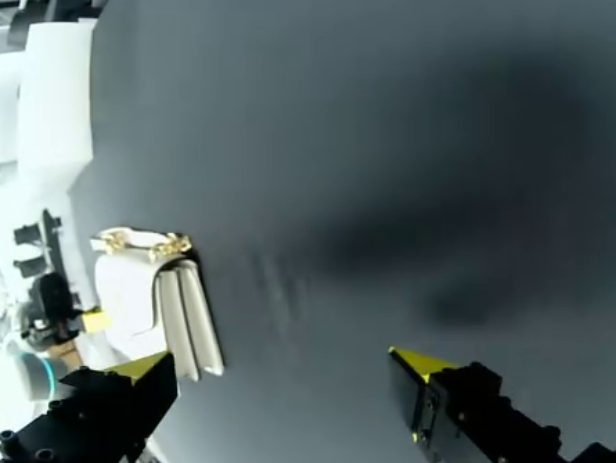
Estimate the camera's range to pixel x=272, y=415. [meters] 0.241 m
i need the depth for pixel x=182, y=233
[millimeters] 262 mm
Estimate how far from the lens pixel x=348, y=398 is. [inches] 7.3 in
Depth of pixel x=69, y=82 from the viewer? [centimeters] 34.6 cm
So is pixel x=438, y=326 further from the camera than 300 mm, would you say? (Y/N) N
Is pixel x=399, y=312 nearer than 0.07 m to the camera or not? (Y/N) N
